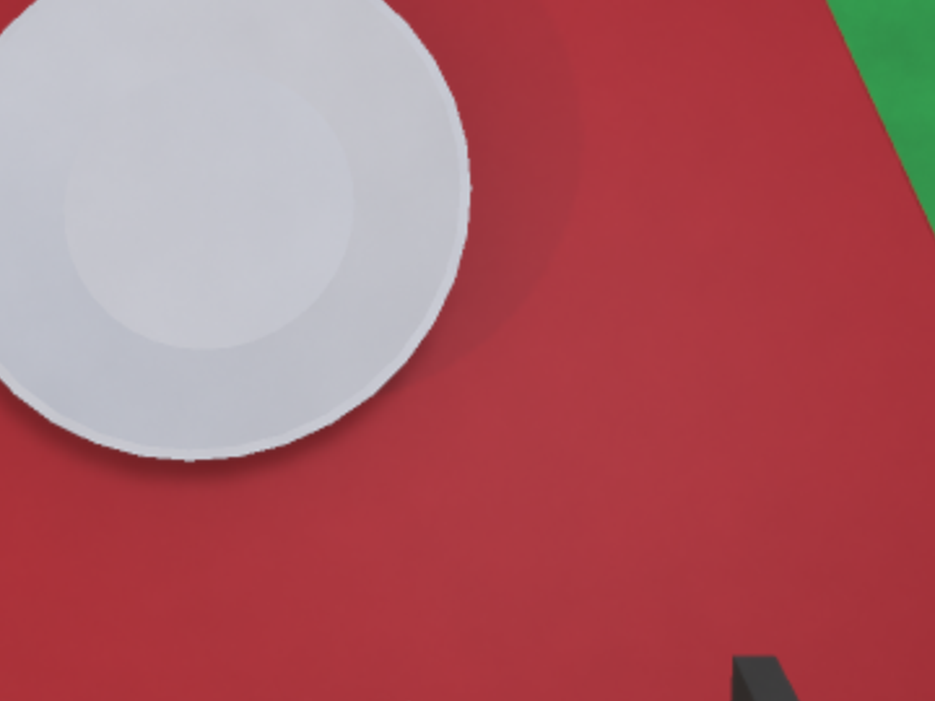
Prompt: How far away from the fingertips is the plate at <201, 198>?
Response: 30.6 centimeters

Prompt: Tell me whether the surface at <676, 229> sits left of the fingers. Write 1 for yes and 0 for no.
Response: 0

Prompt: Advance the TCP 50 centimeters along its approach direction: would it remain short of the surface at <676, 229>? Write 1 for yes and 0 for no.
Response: 0

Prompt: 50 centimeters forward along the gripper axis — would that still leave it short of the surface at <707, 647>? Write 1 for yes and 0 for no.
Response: 0

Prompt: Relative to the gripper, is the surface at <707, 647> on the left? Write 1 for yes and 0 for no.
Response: 0

